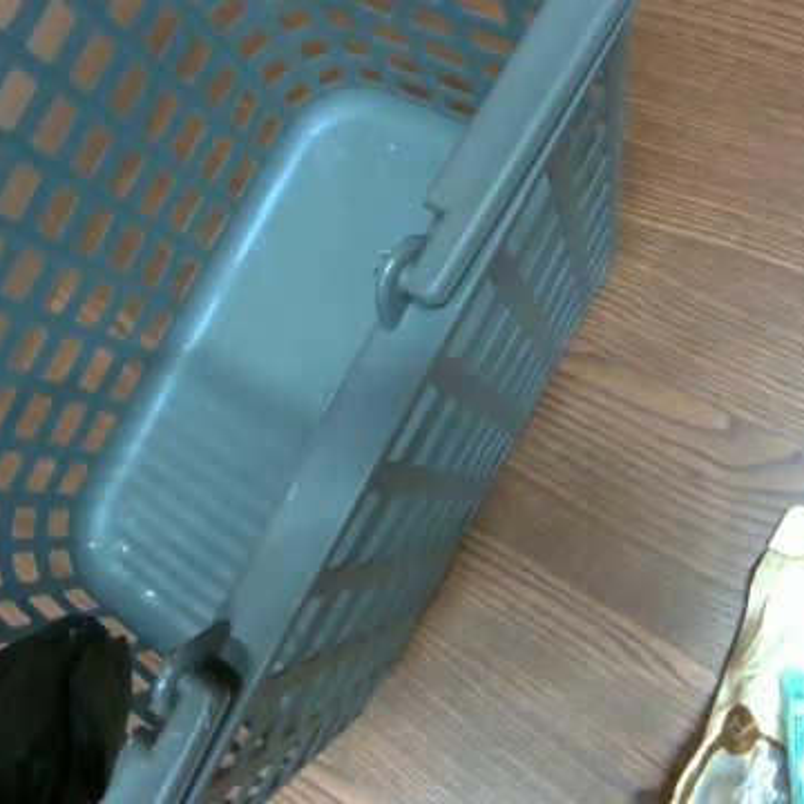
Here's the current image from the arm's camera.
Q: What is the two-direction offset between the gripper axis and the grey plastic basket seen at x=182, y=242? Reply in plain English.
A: Shift 170 millimetres left and 33 millimetres down.
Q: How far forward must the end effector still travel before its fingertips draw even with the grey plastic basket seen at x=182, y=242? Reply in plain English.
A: Approximately 364 millimetres.
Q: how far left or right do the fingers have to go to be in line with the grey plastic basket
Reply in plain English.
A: About 170 millimetres left.
